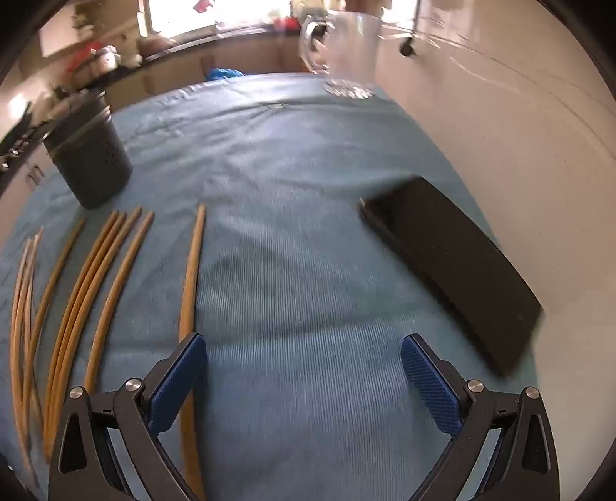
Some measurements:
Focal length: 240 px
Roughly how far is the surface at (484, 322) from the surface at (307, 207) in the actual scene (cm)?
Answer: 14cm.
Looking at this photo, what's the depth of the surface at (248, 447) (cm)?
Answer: 8cm.
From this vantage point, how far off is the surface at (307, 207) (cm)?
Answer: 16cm.
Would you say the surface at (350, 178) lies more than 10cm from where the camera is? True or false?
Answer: True.
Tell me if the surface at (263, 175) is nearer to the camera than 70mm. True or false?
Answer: False.
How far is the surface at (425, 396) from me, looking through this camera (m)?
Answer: 0.08m.
